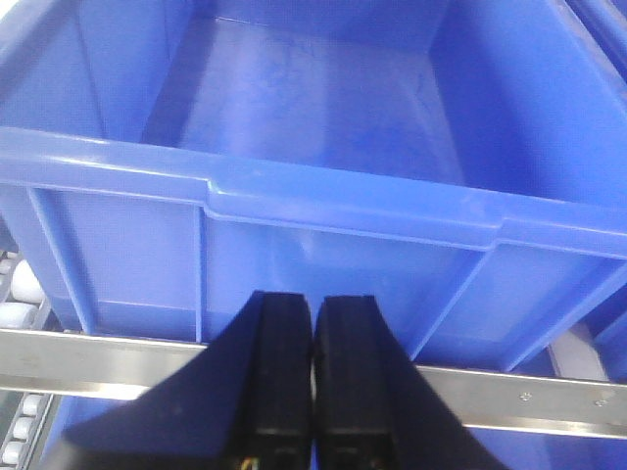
**Does pixel (444, 280) appear closer to the camera than pixel (273, 453) in this picture? Return JSON.**
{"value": false}

**What's the distance from my viewpoint to pixel (187, 322), in inches? Return JSON.**
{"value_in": 11.6}

**What is the distance between the camera and pixel (412, 381), in inches? Return JSON.**
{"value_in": 3.4}

**Distance between pixel (525, 351) and pixel (412, 381) please
Use inches. Return JSON.**
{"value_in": 10.0}

**what is distance of pixel (215, 316) to the camera
Use inches. Return JSON.**
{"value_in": 11.3}

**Tell me how far it is between pixel (187, 322) and pixel (444, 280). Use inches. Return JSON.**
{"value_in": 6.0}

